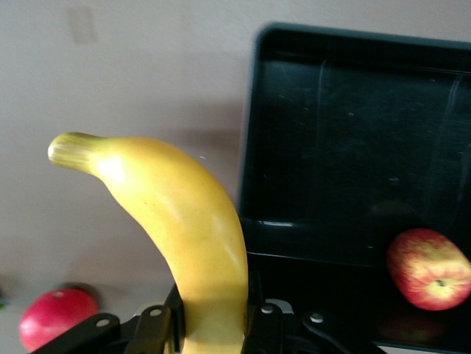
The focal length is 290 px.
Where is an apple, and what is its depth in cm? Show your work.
Position in the image: (429, 269)
Opposite edges: (404, 295), (454, 245)
Size in the image = sqrt((454 - 404)^2 + (295 - 245)^2) = 71 px
Real size: about 6.8 cm
Distance = focal length * real size / size in the image = 290 * 6.8 / 71 = 27.8 cm
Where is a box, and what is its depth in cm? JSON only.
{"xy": [357, 144], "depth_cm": 28.5}
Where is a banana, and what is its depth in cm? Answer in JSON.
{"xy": [182, 206], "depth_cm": 11.5}
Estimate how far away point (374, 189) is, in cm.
30.1
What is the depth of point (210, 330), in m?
0.125
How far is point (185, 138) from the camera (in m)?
0.295
